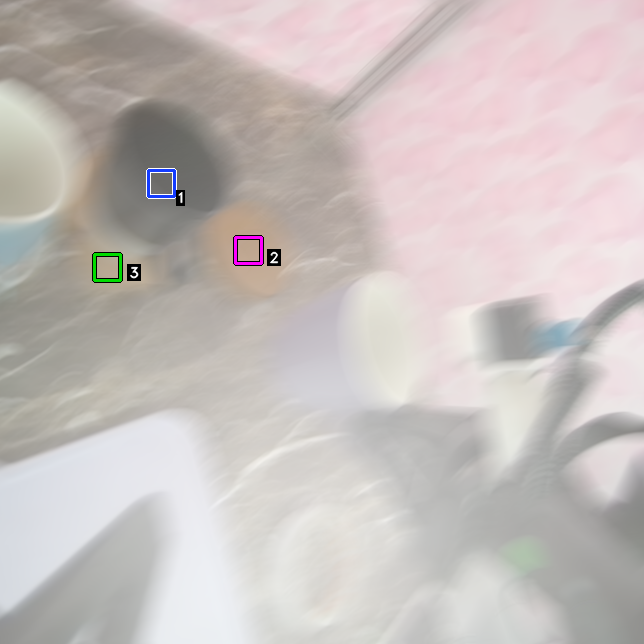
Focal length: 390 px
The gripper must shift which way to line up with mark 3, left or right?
left
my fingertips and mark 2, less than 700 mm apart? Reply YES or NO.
YES
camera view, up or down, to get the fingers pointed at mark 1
up
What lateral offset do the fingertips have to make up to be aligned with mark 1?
166 mm to the left
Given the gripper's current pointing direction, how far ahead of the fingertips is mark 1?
303 mm
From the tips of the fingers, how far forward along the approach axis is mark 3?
246 mm
